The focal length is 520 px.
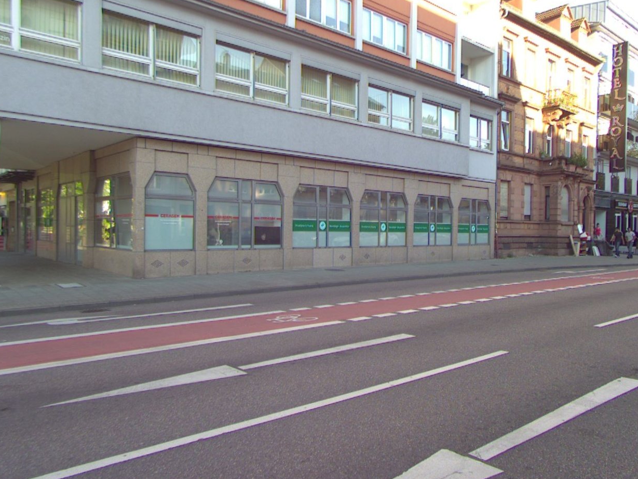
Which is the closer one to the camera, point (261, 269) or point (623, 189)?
point (261, 269)

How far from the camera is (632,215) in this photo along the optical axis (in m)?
40.5

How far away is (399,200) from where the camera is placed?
23120 mm

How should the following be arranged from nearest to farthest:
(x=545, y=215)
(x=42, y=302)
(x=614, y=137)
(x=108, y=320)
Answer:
(x=108, y=320), (x=42, y=302), (x=545, y=215), (x=614, y=137)

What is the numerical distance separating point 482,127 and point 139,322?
890 inches

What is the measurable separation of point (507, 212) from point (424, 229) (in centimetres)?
777

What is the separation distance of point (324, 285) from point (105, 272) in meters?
6.79

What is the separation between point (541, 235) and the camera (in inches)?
1204

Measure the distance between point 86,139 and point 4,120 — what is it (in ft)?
9.40

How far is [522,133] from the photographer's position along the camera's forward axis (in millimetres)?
29089

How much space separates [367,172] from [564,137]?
59.7 feet

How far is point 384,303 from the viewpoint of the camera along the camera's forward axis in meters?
11.3

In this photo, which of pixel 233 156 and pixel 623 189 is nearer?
pixel 233 156

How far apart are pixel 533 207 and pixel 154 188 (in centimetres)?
2314

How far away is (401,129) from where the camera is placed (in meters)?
21.6

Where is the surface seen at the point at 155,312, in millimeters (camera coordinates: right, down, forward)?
(-3218, 1376, 10226)

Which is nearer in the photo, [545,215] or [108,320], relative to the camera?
[108,320]

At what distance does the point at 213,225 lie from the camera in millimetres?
17551

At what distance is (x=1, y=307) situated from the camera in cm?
1014

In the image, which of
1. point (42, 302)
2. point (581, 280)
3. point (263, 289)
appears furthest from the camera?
point (581, 280)

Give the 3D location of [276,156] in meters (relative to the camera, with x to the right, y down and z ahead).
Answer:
(-1.46, -2.79, 18.04)

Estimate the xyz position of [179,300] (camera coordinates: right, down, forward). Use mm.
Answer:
(-3231, 1349, 12087)

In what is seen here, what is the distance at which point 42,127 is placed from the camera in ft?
45.8
